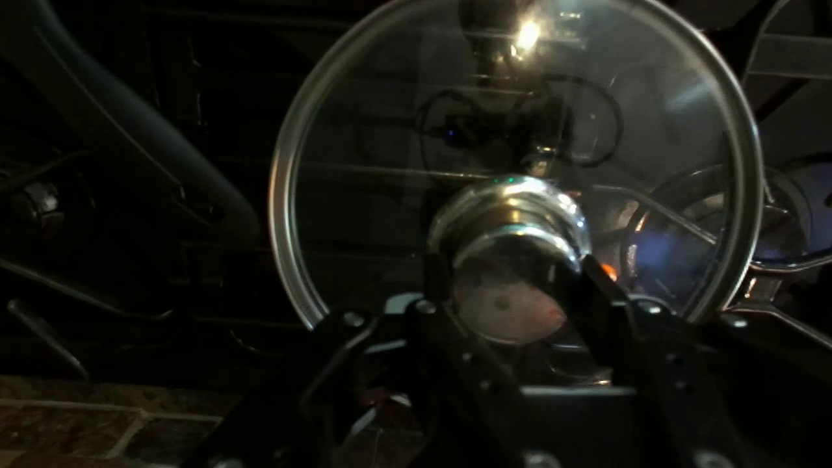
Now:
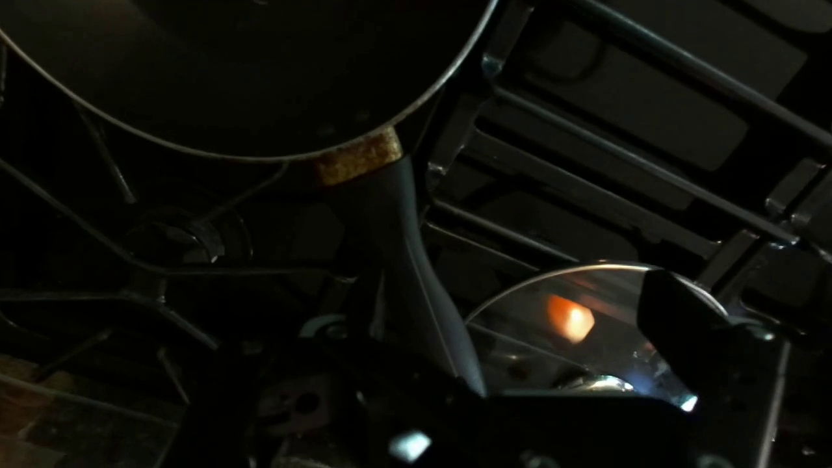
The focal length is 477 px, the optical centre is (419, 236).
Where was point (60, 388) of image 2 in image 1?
[25, 396]
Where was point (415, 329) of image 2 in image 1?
[95, 134]
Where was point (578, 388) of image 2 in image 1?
[484, 219]
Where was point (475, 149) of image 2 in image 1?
out of view
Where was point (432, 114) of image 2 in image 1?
out of view
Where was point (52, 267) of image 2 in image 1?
out of view
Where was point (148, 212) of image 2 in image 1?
out of view
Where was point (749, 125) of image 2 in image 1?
out of view
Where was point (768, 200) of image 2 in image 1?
out of view
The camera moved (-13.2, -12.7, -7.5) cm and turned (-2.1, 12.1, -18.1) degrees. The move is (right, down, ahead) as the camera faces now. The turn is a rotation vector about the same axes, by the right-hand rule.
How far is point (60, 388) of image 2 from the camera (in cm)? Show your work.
In image 1: (25, 396)
Lens distortion: small
Corrected for the turn = (25, 396) rotated by (2.1, -12.1, 18.1) degrees = (-218, 235)
Shift in x = -218 − 60 = -278 px
Pixels from centre = -218 − 419 = -637 px
Depth = (focal length × move right − pixels from centre × move ahead) ÷ shift = (477 × (-13.2) − (-637) × (-7.5)) ÷ (-278) = (-6296.4 − 4777.5) ÷ (-278) = -11073.9 ÷ (-278) = 39.8 cm
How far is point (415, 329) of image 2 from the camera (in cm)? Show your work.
In image 1: (95, 134)
Lens distortion: small
Corrected for the turn = (95, 134) rotated by (2.1, -12.1, 18.1) degrees = (-19, -38)
Shift in x = -19 − 415 = -434 px
Pixels from centre = -19 − 419 = -438 px
Depth = (focal length × move right − pixels from centre × move ahead) ÷ shift = (477 × (-13.2) − (-438) × (-7.5)) ÷ (-434) = (-6296.4 − 3285) ÷ (-434) = -9581.4 ÷ (-434) = 22.1 cm
